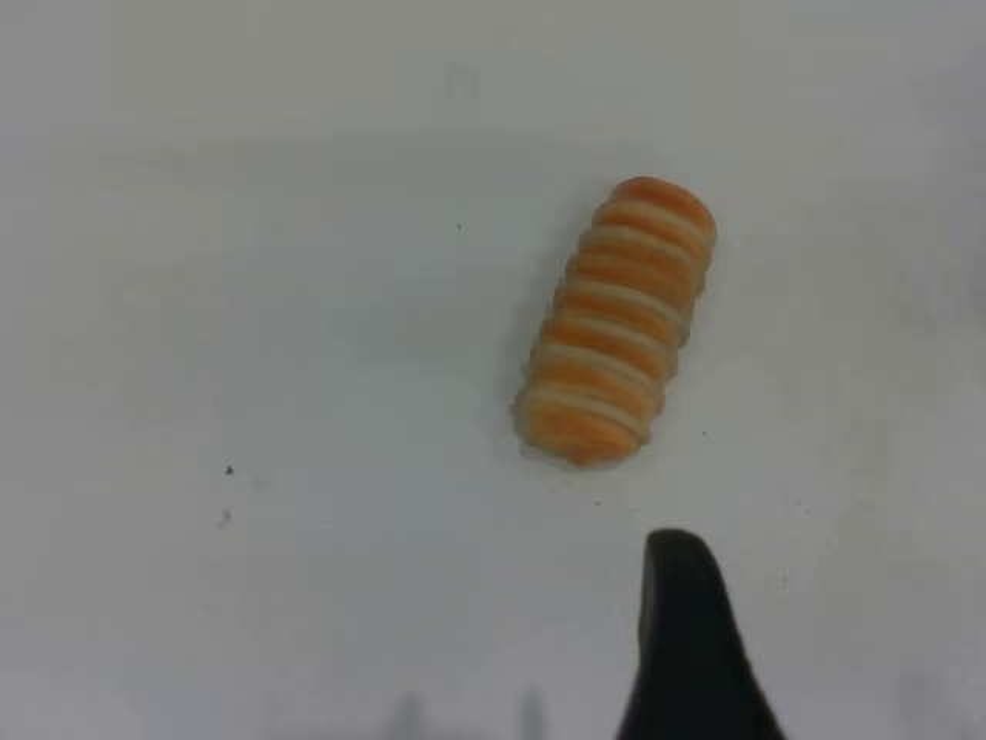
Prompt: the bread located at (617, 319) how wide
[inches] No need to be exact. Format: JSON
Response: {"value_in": 2}

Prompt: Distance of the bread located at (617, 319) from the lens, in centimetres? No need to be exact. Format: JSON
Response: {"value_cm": 38}

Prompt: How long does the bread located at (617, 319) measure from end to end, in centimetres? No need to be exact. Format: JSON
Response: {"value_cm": 13}

